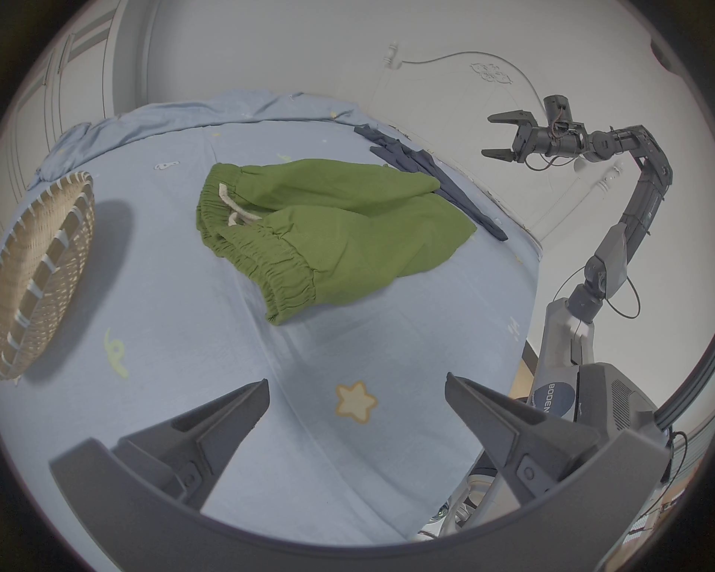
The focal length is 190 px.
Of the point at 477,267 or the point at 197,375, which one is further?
the point at 477,267

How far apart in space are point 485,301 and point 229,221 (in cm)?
36.4

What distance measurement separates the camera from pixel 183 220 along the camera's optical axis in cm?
18.1

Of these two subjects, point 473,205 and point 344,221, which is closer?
point 344,221

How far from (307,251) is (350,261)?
0.114 feet

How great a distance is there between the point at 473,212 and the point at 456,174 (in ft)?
1.44

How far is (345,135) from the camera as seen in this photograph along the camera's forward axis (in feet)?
1.90

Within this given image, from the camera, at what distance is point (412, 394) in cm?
16.3

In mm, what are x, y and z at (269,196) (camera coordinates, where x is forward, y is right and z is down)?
(163, -83, -84)

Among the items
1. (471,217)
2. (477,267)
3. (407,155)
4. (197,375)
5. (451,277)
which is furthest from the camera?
(407,155)

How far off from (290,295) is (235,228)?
7.3 centimetres

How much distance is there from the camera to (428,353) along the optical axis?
0.19 m

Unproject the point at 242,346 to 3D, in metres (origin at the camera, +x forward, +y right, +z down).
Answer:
(0.140, -0.093, 0.050)

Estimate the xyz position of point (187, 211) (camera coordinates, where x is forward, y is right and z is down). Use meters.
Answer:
(0.190, -0.221, -0.097)

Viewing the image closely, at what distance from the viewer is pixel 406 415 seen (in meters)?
0.15

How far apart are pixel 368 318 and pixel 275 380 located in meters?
0.10

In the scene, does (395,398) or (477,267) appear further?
(477,267)

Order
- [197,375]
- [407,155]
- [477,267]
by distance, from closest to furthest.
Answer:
[197,375]
[477,267]
[407,155]

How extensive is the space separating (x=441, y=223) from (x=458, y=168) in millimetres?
779

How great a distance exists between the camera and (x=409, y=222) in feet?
1.02

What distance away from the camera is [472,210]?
485 millimetres

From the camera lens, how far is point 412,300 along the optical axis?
230 millimetres

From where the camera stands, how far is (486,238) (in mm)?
450
